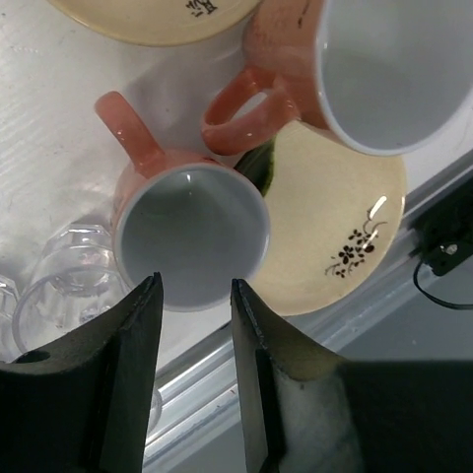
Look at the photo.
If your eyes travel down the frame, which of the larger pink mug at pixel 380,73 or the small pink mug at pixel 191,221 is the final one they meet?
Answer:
the small pink mug
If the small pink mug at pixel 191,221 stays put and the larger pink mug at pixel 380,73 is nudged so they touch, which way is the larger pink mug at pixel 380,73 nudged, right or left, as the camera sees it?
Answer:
left
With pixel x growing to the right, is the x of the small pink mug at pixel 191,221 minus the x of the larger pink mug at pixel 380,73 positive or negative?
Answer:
negative
